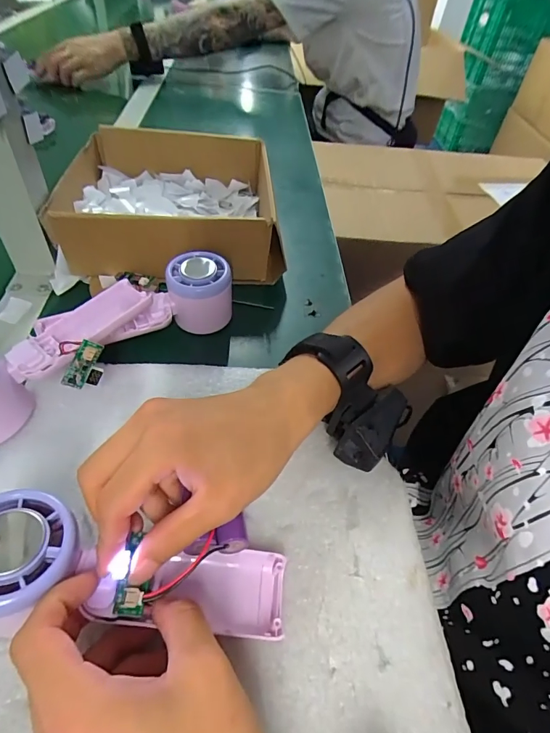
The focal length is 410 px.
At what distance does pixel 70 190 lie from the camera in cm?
42.5

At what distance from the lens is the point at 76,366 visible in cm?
28.8

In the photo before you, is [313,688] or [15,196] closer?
[313,688]

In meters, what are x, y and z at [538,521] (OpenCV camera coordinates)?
(0.128, 0.075, 0.196)

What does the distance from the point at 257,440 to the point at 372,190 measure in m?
0.720

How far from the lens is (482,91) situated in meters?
2.280

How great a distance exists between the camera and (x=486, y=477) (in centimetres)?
23.2

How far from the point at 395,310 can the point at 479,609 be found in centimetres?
20.9

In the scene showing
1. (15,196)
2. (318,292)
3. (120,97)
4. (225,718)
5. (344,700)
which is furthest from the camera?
(120,97)

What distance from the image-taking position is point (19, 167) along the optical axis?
1.107 feet

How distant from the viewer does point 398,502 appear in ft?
0.905

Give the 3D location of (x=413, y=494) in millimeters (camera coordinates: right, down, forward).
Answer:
(118, 109, 346)

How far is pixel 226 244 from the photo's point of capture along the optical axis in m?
0.388

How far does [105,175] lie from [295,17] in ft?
2.430

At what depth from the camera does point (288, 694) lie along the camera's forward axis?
0.205m

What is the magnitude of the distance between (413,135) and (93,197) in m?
1.246

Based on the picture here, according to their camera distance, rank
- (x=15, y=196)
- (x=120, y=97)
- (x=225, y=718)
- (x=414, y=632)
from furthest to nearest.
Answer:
(x=120, y=97)
(x=15, y=196)
(x=414, y=632)
(x=225, y=718)

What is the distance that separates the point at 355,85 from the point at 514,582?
1206 mm

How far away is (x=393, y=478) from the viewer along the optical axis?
0.287 m

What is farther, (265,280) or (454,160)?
(454,160)

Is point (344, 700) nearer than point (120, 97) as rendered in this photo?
Yes

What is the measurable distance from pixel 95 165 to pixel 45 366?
0.312m

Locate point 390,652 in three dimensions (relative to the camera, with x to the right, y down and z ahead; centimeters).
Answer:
(6.2, 15.5, 22.0)
